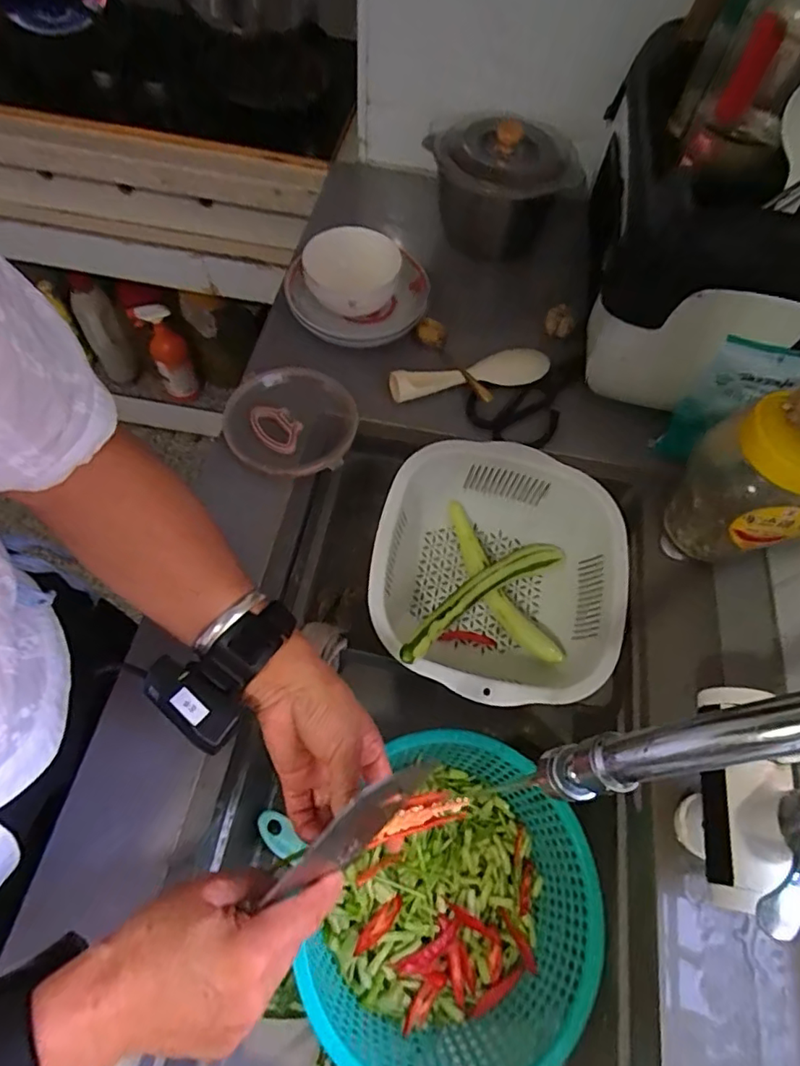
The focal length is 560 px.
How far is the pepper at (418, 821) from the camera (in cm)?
41.8
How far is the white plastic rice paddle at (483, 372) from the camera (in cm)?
64.7
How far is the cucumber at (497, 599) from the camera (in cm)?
64.0
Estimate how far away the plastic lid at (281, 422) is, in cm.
61.1
